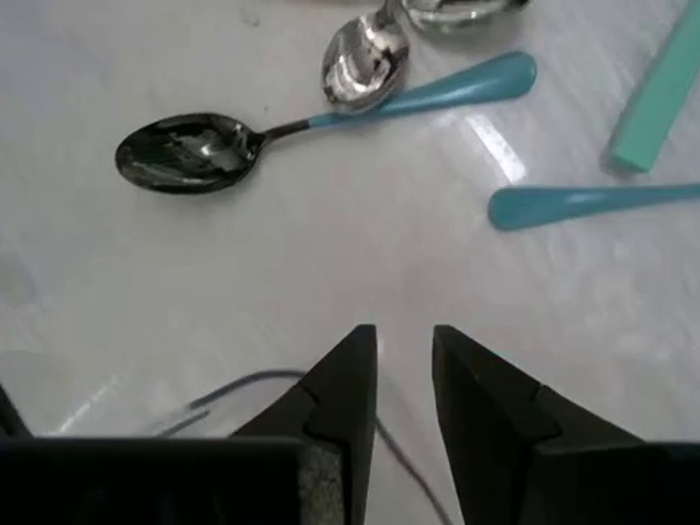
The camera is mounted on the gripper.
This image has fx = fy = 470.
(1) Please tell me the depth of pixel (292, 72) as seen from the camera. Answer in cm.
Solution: Roughly 24.2 cm.
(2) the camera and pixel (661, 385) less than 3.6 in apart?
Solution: no
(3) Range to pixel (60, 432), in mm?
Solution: The depth is 258 mm.
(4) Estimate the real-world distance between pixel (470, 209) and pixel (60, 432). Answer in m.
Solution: approx 0.248 m
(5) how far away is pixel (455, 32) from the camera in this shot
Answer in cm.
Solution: Estimated at 23.1 cm.
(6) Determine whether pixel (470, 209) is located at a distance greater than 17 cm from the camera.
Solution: yes
